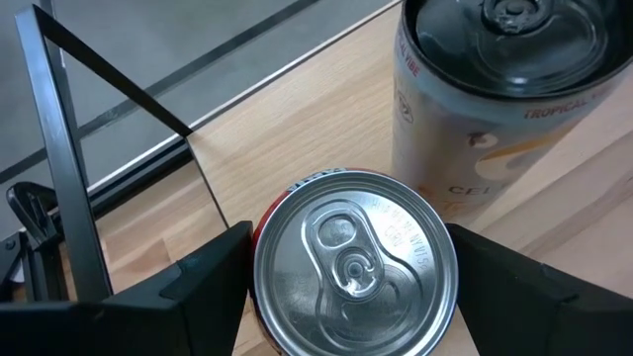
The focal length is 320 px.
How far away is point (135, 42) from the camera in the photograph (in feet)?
5.469

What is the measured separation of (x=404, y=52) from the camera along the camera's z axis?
8.3 cm

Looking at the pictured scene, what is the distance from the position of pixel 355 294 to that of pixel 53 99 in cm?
14.3

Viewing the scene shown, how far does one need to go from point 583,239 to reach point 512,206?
7.6 cm

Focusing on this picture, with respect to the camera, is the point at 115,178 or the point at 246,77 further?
the point at 246,77

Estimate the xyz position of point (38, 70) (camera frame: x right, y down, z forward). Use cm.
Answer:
(-12.4, -4.8, 13.9)

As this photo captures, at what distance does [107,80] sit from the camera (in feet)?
0.679

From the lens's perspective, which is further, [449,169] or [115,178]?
[115,178]

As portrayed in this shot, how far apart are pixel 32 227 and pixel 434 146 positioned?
359mm

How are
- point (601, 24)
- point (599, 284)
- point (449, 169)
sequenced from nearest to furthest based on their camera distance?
1. point (601, 24)
2. point (449, 169)
3. point (599, 284)

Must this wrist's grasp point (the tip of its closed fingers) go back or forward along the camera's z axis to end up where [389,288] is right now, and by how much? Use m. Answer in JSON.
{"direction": "back", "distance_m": 0.025}

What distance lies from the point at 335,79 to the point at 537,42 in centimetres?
20.6

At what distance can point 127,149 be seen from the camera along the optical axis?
1.419m

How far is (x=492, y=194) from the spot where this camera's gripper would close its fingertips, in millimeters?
60

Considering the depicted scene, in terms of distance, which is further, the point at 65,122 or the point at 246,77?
the point at 246,77

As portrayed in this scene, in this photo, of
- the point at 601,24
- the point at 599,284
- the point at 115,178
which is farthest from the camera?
the point at 115,178

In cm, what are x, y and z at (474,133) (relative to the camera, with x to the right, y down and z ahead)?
(4.0, -1.2, 8.2)

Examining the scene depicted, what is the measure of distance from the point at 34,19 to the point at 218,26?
1.625 m

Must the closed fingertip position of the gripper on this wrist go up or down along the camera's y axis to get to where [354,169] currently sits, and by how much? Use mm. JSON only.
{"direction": "up", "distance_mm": 22}

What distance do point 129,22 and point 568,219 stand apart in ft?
6.992

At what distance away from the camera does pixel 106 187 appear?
31.2 cm

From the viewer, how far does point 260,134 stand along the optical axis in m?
0.264

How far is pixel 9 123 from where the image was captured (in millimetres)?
1638

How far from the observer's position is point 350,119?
0.253m

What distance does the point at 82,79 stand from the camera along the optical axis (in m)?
1.640

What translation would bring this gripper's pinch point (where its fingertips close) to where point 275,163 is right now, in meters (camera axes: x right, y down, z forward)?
(-0.045, -0.033, 0.143)

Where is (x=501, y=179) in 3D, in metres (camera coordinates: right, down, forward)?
(0.062, 0.000, 0.107)
